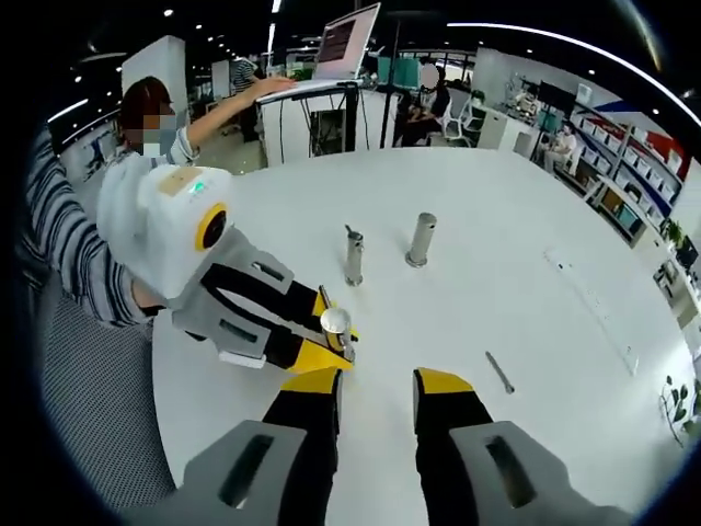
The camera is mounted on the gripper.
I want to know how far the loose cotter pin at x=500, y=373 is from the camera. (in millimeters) 182 millimeters
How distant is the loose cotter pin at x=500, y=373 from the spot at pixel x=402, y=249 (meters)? 0.186 meters
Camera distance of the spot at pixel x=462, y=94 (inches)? 69.4 inches
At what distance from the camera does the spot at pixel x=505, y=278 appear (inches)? 10.4 inches
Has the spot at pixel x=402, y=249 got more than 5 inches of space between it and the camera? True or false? True
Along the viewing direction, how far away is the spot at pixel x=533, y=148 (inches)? 99.1 inches
